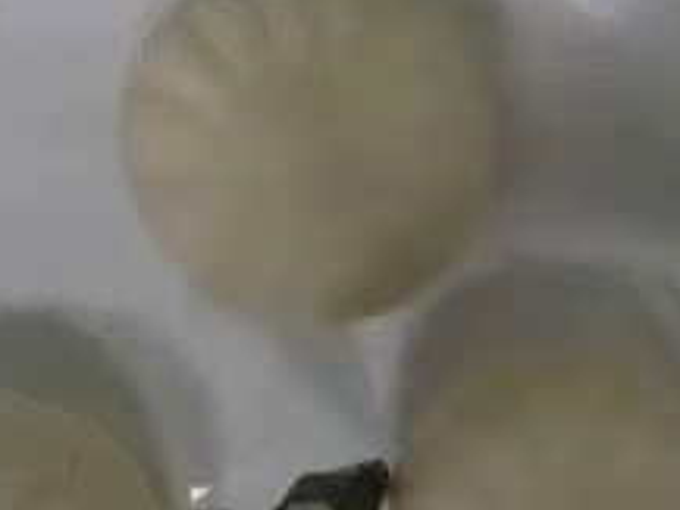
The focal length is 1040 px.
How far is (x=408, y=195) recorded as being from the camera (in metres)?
0.213

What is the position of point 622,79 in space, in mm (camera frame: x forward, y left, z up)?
(233, -65, 41)

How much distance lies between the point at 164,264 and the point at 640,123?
4.49 inches

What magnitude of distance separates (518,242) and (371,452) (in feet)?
0.197

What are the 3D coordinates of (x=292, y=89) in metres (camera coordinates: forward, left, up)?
(0.207, 0.008, 0.032)

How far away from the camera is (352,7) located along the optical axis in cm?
21.2

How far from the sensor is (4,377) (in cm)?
24.5

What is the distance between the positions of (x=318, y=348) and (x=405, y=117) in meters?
0.064

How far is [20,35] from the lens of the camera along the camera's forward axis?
0.239 meters

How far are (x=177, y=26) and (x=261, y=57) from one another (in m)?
0.022

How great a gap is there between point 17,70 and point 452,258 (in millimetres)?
103

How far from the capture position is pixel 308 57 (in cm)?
20.7

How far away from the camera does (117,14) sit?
0.785 ft

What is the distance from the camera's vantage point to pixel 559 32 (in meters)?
0.233

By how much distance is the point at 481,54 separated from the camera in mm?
228

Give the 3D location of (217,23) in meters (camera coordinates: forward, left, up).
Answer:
(0.215, 0.023, 0.046)

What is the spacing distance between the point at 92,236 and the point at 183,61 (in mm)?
52

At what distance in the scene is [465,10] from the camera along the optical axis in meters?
0.232
